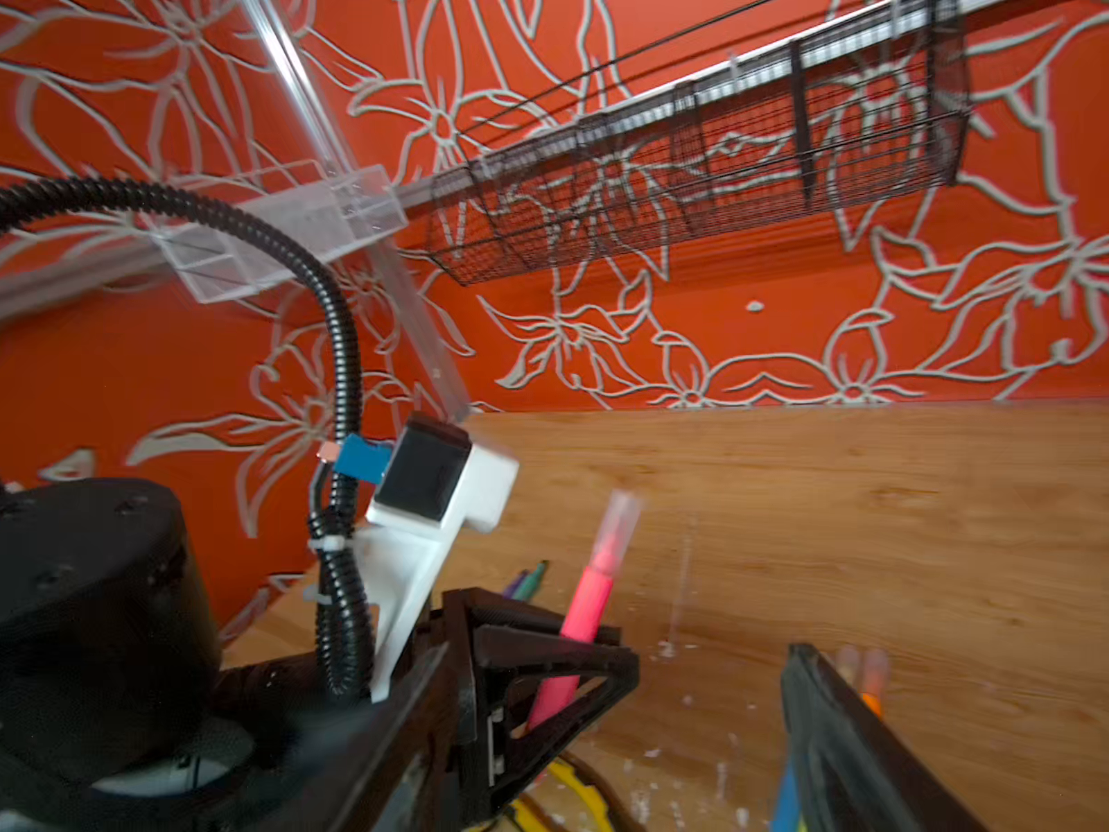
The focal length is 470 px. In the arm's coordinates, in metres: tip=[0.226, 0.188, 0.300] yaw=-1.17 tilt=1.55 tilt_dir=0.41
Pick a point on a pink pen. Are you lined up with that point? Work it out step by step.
Pink pen: pixel (554, 697)
Going straight down, the gripper lands: below the image
Gap right in the image ≈ -0.059 m
Gap up in the image ≈ 0.062 m
Image right, in the arm's axes = (cos(yaw), sin(yaw)) = (cos(-1.17), sin(-1.17)) = (0.390, -0.921)
Image up, in the arm's axes = (-sin(yaw), cos(yaw)) = (0.921, 0.390)
Move = gap right * image right + gap up * image up = -0.059 * (0.390, -0.921) + 0.062 * (0.921, 0.390) = (0.034, 0.079) m
Target = tip + move = (0.226, 0.188) + (0.034, 0.079) = (0.260, 0.267) m
Length of the move = sqrt(0.034^2 + 0.079^2) = 0.086 m
Lined up (within 0.02 m)? 0.086 >= 0.02, so no
